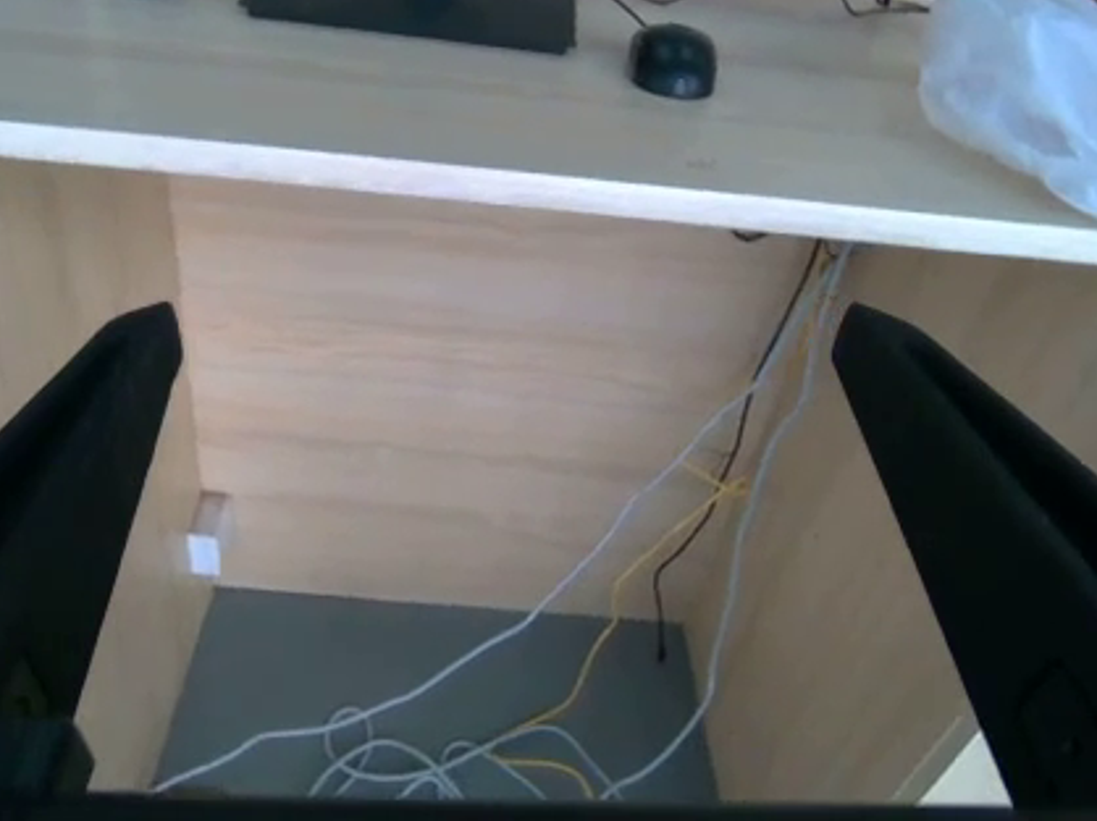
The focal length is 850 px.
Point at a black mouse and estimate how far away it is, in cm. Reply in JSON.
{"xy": [670, 61], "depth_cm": 47.5}
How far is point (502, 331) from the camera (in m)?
0.93
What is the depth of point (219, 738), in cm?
105.6
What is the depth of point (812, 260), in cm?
87.3
